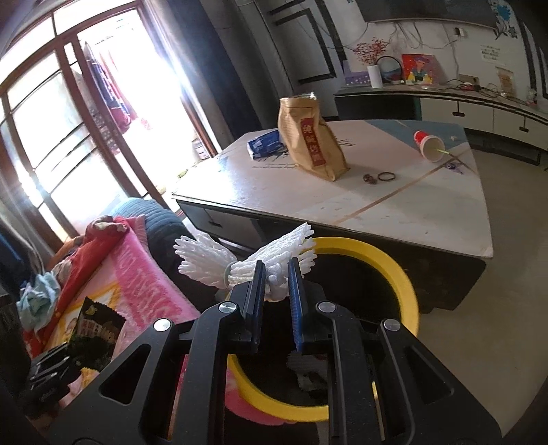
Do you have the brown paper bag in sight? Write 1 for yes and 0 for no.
1
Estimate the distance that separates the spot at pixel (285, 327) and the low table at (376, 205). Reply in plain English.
The direct distance between the spot at pixel (285, 327) and the low table at (376, 205) works out to 33.7 centimeters.
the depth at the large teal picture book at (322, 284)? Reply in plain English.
There isn't a large teal picture book in this view.
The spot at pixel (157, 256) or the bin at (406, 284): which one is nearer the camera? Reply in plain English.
Weighing the spot at pixel (157, 256) against the bin at (406, 284) for camera distance, the nearer is the bin at (406, 284).
